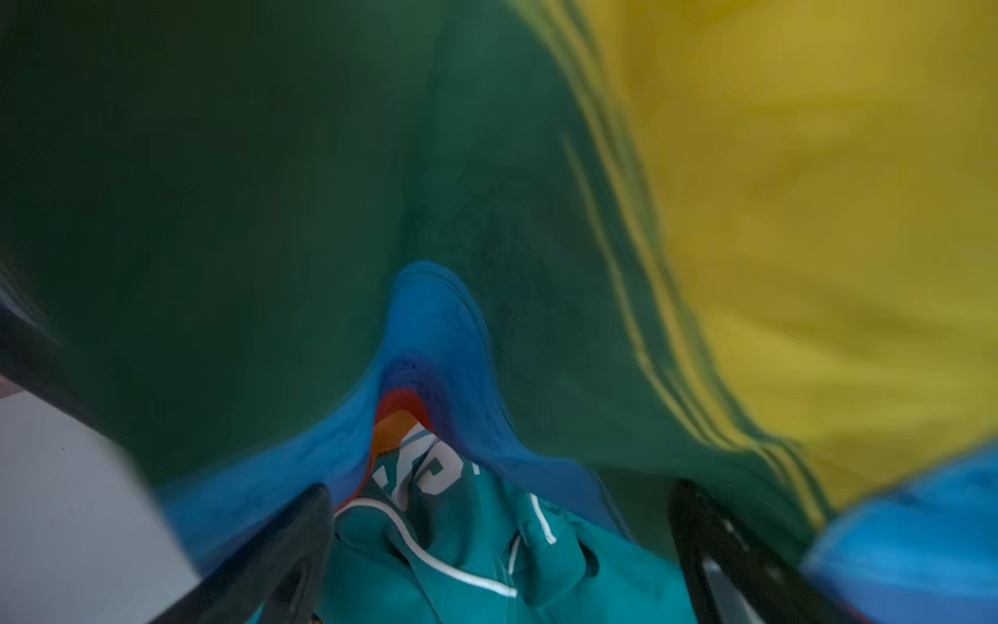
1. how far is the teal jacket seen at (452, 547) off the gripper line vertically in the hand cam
Down 0.133 m.
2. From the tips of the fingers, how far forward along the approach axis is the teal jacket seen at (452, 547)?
0.067 m.
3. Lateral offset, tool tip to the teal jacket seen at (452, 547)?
Left 0.030 m.
